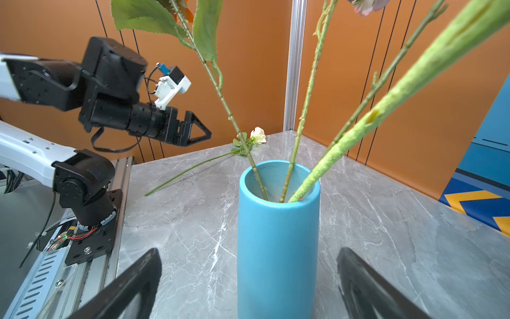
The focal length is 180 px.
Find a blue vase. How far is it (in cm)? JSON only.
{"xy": [278, 234], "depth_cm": 13.9}
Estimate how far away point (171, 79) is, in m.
0.359
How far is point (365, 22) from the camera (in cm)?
55.1
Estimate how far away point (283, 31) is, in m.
0.767
